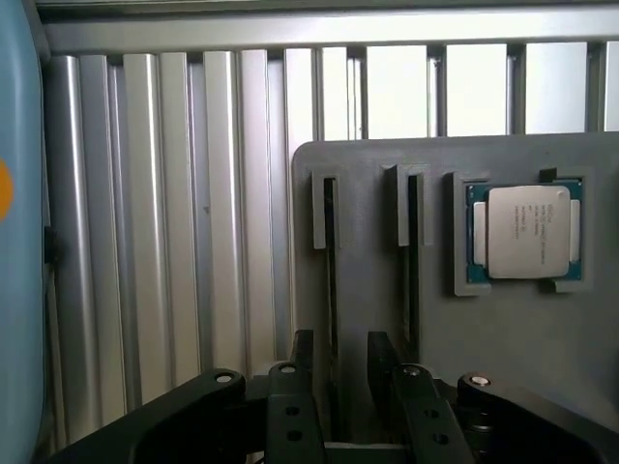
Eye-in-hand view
the processor chip @ (524,232) distance to camera: 0.172m
the ram @ (331,280) distance to camera: 0.185m
the spot at pixel (165,49) distance to camera: 0.193m
the grey holder block @ (484,329) distance to camera: 0.189m
the spot at pixel (381,286) distance to camera: 0.188m
the spot at pixel (510,66) distance to camera: 0.192m
viewer distance to the spot at pixel (517,64): 0.192m
